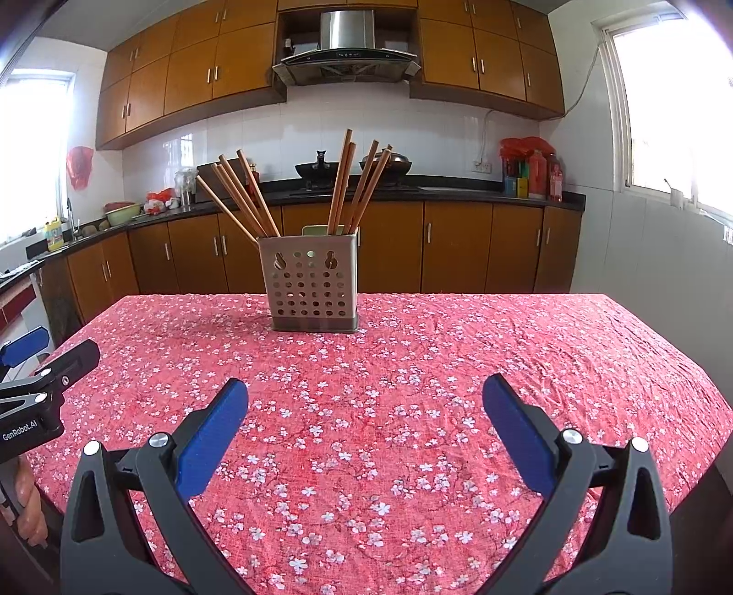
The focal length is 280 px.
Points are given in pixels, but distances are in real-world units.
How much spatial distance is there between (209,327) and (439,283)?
1404 millimetres

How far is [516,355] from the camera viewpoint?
1.120 ft

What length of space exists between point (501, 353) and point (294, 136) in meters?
1.978

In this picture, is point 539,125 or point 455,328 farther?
point 539,125

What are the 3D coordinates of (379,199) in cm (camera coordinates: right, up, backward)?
(6.8, 51.0, -141.6)

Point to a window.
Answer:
(673,105)

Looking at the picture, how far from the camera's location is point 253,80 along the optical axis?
1.243 metres

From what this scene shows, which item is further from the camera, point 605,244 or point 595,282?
point 595,282

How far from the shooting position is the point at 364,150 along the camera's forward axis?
1809mm

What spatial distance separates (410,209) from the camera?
1.446 meters

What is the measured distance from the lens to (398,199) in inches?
55.97

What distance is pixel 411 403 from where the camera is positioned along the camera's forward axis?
0.275 m

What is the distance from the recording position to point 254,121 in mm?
1667

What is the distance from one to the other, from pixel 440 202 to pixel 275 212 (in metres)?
0.888

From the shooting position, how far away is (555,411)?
237mm

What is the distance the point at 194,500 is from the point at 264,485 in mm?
65

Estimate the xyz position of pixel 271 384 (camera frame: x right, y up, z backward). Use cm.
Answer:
(-10.8, -9.9, -30.0)

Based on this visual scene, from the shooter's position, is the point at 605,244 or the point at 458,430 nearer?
the point at 458,430
